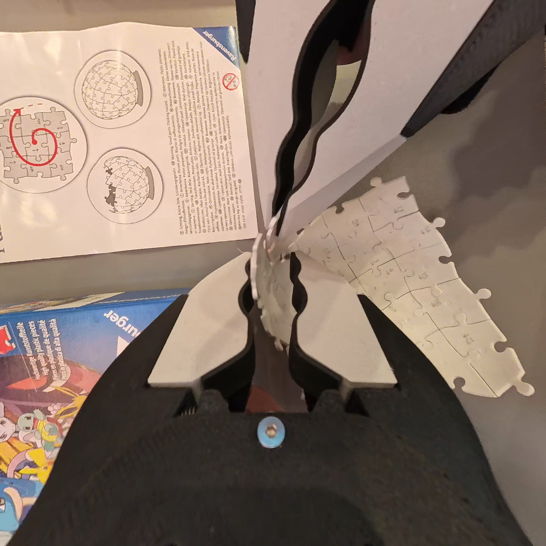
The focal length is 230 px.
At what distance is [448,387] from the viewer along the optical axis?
6.1 centimetres

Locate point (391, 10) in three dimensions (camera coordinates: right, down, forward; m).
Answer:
(0.030, -0.066, 0.057)

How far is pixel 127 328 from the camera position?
0.115 meters

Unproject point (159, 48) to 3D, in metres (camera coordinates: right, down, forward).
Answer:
(-0.077, -0.154, 0.157)

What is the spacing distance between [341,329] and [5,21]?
27.8 centimetres

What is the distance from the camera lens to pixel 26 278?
154 mm

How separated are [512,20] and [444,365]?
143mm

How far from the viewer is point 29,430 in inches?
4.35

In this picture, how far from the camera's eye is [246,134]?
0.164 meters

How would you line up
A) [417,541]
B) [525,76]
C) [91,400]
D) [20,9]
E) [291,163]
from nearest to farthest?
[417,541], [91,400], [291,163], [20,9], [525,76]

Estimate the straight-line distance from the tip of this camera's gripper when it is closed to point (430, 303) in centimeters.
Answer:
10.3

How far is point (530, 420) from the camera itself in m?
0.188

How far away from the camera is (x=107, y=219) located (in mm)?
158

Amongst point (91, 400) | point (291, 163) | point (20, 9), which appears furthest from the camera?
point (20, 9)

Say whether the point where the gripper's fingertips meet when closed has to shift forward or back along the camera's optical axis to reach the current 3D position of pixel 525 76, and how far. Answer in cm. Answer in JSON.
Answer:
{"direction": "forward", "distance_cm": 3.6}

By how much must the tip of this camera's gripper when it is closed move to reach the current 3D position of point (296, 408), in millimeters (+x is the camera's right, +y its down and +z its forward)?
(18, 113, 30)

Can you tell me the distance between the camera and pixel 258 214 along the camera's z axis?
166 millimetres

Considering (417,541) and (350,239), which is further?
(350,239)

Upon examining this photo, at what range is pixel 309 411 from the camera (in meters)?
0.166

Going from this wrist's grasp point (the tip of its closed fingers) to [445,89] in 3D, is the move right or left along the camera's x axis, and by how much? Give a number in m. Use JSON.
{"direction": "right", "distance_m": 0.045}

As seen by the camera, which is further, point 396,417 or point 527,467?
point 527,467

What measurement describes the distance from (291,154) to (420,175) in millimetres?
135

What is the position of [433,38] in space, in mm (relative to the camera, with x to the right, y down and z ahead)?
(40, -58, 56)

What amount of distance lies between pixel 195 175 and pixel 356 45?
0.115 metres

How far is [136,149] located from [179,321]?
0.465ft

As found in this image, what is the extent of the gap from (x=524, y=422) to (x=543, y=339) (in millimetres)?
69
